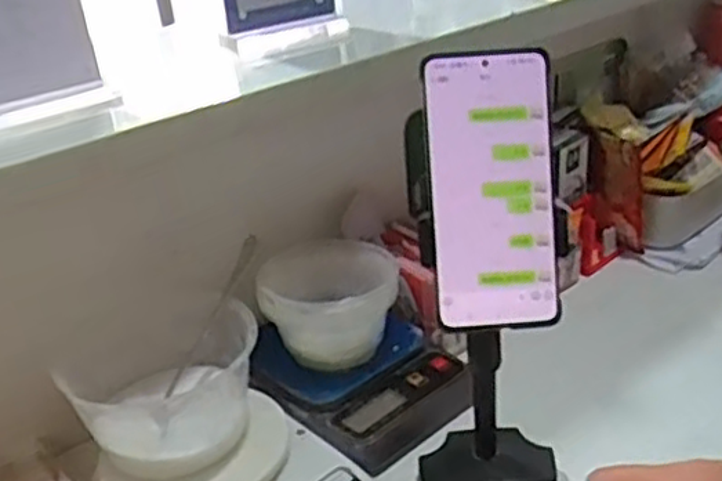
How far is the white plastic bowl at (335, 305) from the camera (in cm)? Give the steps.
Edge pixels: (255, 294), (398, 294)
Physical span across the view ≈ 12.6 cm
Apparent span = 398 − 255 = 143 px
Focal length ≈ 840 px
Depth = focal length × physical span / apparent span = 840 × 12.6 / 143 = 74.0 cm
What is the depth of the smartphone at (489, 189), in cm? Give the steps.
Edge pixels: (484, 51), (500, 328)
Physical span across the view ≈ 16.3 cm
Apparent span = √((500 − 484)² + (328 − 51)²) = 277 px
Depth = focal length × physical span / apparent span = 840 × 16.3 / 277 = 49.4 cm
